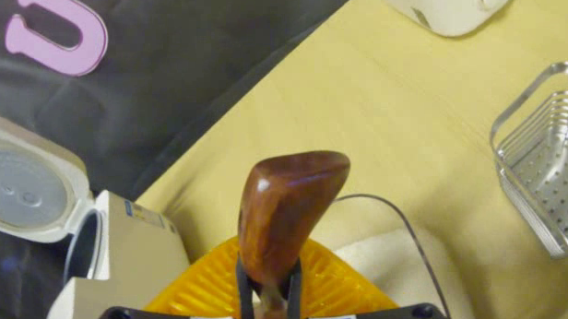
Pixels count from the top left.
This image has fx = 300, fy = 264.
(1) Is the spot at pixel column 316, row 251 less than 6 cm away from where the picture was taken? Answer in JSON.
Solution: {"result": false}
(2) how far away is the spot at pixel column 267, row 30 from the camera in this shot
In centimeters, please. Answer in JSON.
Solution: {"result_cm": 58.6}
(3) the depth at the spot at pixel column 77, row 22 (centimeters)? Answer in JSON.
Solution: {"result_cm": 44.9}
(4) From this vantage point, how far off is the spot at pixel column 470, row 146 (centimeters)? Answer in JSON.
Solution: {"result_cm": 24.1}
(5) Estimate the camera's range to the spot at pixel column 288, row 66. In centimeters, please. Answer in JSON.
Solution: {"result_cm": 53.3}
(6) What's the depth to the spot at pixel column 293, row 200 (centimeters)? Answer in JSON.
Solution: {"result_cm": 8.5}
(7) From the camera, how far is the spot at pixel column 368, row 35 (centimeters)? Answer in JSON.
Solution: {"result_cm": 40.8}
